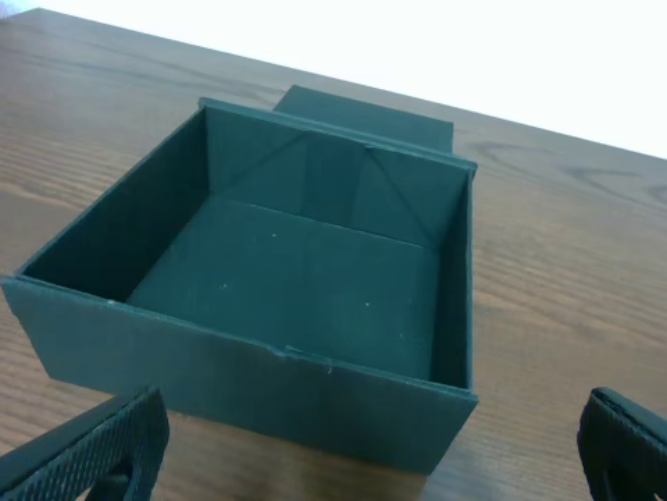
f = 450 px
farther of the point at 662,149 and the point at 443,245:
The point at 662,149
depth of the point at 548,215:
42 cm
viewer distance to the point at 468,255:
24 cm
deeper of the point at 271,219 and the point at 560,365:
The point at 271,219
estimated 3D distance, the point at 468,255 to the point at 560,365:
12 cm
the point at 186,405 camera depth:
23 cm
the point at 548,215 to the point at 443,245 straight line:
15 cm
